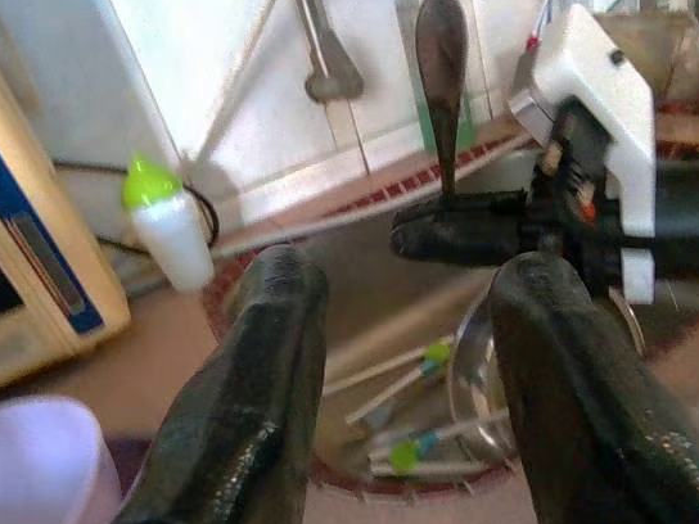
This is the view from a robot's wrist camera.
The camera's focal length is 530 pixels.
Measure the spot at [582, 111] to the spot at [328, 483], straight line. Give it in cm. about 18.4 cm
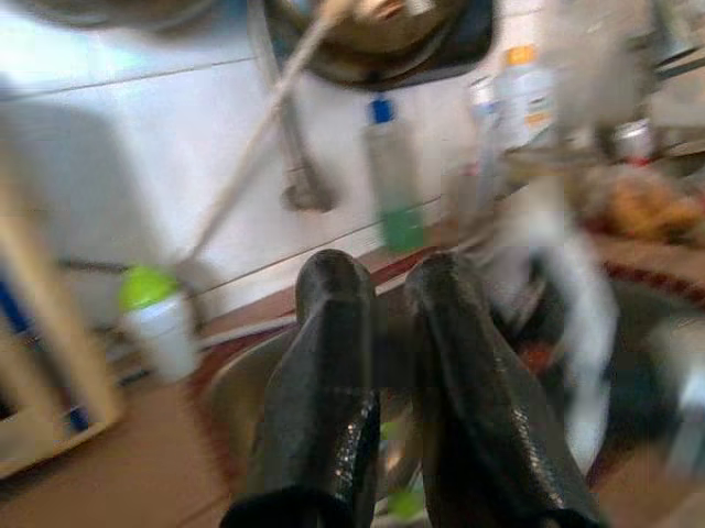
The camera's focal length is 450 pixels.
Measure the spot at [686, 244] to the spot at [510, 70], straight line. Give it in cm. about 33.0 cm
